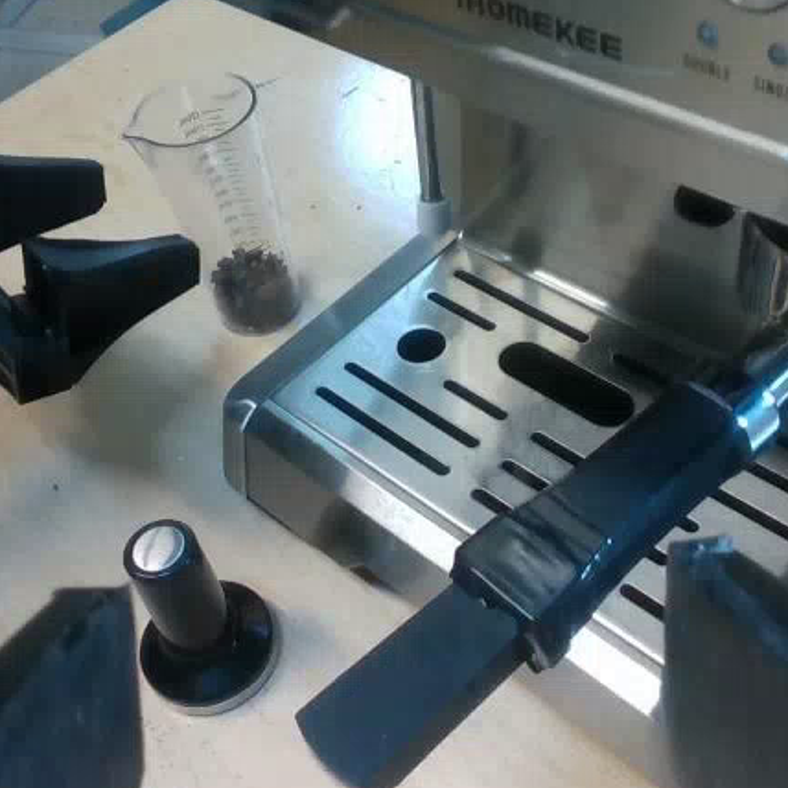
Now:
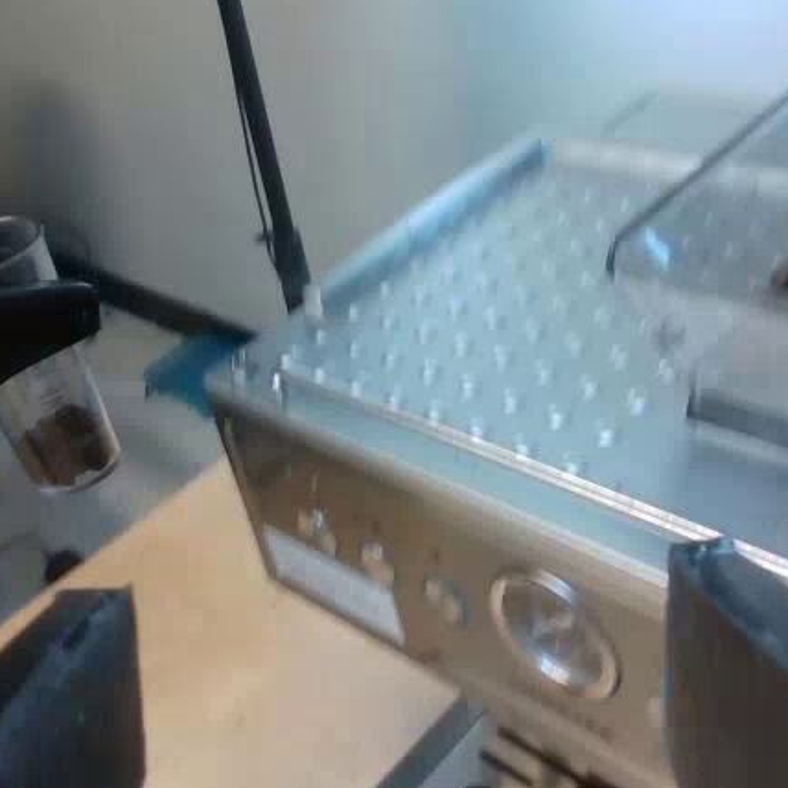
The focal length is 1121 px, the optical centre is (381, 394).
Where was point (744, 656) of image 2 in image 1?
on the gripper
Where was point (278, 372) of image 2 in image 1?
out of view
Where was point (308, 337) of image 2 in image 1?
out of view
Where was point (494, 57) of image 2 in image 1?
out of view
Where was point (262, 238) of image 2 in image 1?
out of view
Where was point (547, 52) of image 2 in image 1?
out of view
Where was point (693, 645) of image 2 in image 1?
on the gripper
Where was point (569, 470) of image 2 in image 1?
out of view
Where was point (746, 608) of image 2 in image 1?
on the gripper
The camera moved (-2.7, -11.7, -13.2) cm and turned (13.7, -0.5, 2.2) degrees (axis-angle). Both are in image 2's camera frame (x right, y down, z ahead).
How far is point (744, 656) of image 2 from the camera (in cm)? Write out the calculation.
Same point in image 1: it moves with the camera, so can't triangulate
Depth ≈ 9.6 cm
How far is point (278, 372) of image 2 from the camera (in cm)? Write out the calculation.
Same point in image 1: out of view, so can't triangulate
Depth ≈ 39.8 cm
